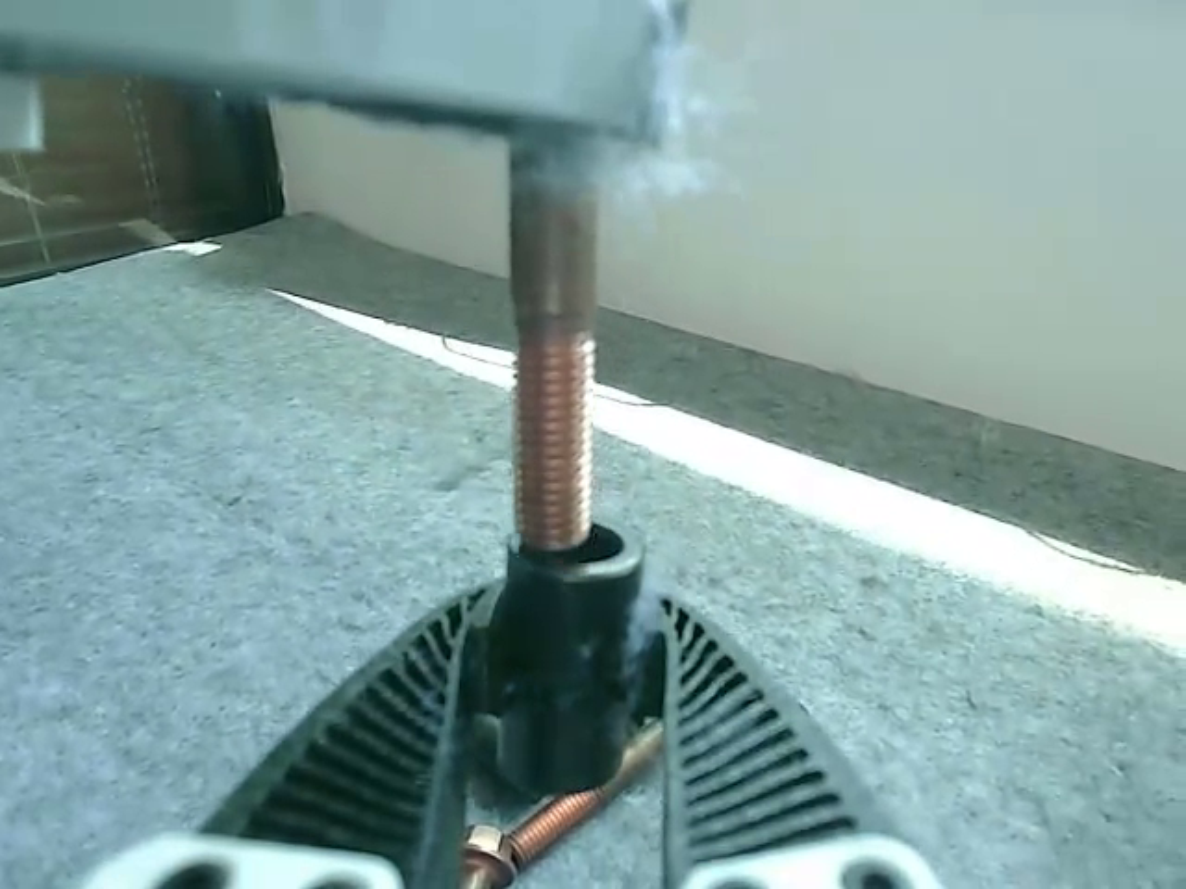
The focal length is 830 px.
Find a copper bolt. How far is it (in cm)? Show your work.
Location: (553, 202)
Edges: (553, 139), (553, 550)
Size in the image = 550 - 139 = 411 px
Real size ~ 4.7 cm
Depth = focal length * real size / size in the image = 830 * 4.7 / 411 = 9.5 cm
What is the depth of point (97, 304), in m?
0.56
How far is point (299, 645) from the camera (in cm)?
29.7
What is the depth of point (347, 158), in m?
0.68
